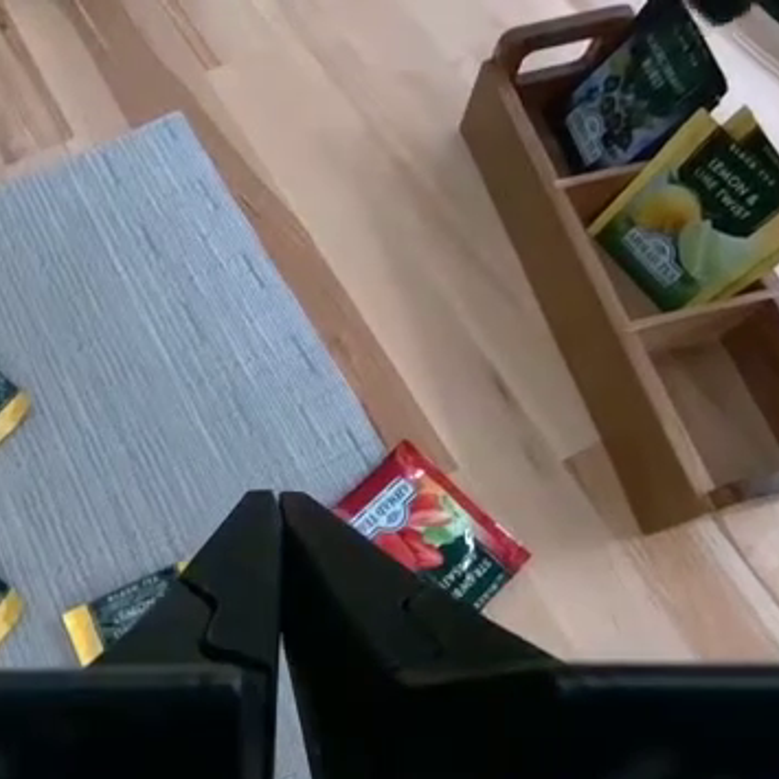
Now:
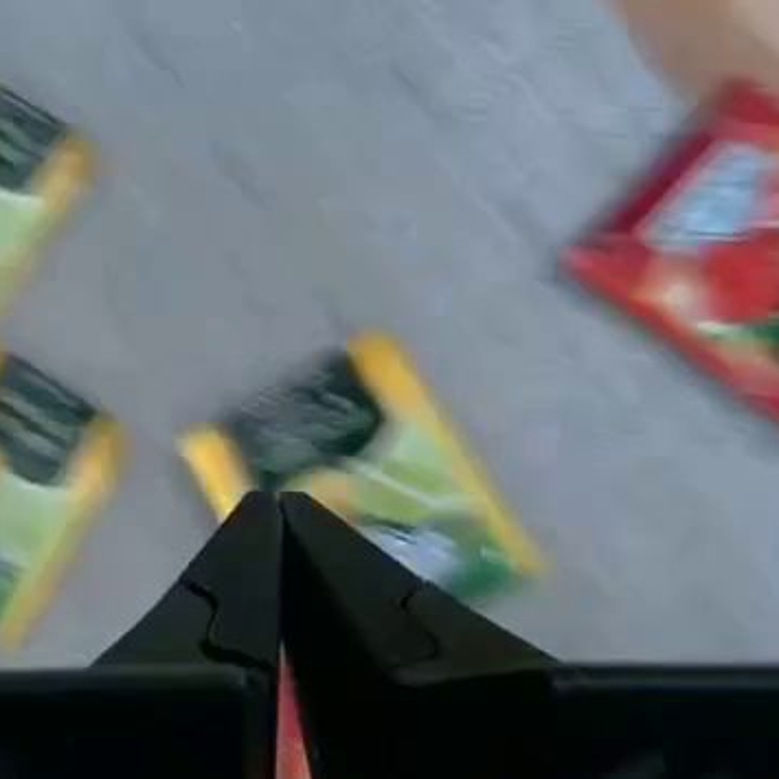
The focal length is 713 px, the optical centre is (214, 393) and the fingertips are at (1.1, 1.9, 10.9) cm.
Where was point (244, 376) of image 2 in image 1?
[110, 575]
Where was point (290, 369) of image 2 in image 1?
[141, 575]
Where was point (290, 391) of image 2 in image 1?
[138, 589]
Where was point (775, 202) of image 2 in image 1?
[420, 516]
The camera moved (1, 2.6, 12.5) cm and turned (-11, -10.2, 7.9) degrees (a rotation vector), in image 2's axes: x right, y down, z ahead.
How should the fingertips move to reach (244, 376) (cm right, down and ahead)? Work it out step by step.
Same point in image 1: (110, 575)
Lens distortion: small
Without the rotation = (110, 575) rotated by (11, 10.2, -7.9) degrees = (255, 437)
Disparity in y = 437 - 376 = 61 px
Pixels from centre = 437 - 393 = 44 px
Depth = (focal length * move down - pixels from centre * move ahead) / disparity = (713 * 2.6 - 44 * 12.5) / 61 = (1853.8 - 550) / 61 = 1303.8 / 61 = 21.4 cm
Right of the camera = (x - centre x) * depth / focal length = (244 - 214) * 21.4 / 713 = 0.9 cm
Down from the camera = (y - centre y) * depth / focal length = (376 - 393) * 21.4 / 713 = -0.5 cm
Offset = (right, down, depth) - fingertips = (0.9, -0.5, 21.4) - (1.1, 1.9, 10.9) = (-0.2, -2.4, 10.5) cm
Between the fingers? no
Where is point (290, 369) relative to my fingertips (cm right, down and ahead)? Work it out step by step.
Same point in image 1: (141, 575)
Lens distortion: small
Without the rotation = (141, 575) rotated by (11, 10.2, -7.9) degrees = (284, 434)
Disparity in y = 434 - 369 = 65 px
Pixels from centre = 434 - 393 = 41 px
Depth = (focal length * move down - pixels from centre * move ahead) / disparity = (713 * 2.6 - 41 * 12.5) / 65 = (1853.8 - 512.5) / 65 = 1341.3 / 65 = 20.6 cm
Right of the camera = (x - centre x) * depth / focal length = (290 - 214) * 20.6 / 713 = 2.2 cm
Down from the camera = (y - centre y) * depth / focal length = (369 - 393) * 20.6 / 713 = -0.7 cm
Offset = (right, down, depth) - fingertips = (2.2, -0.7, 20.6) - (1.1, 1.9, 10.9) = (1.1, -2.6, 9.7) cm
Between the fingers? no
